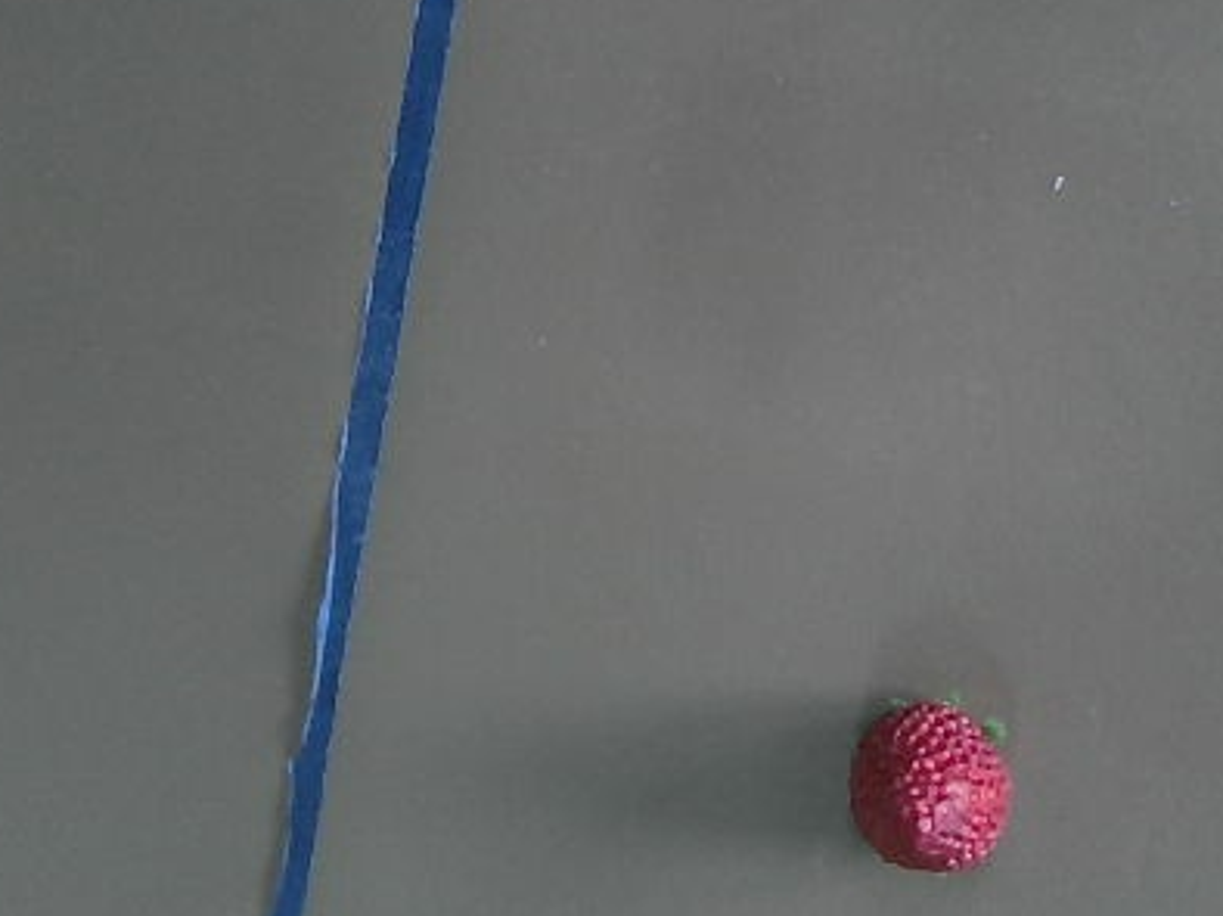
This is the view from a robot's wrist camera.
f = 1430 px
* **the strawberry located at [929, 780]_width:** 3.0cm
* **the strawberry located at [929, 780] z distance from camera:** 26.7cm
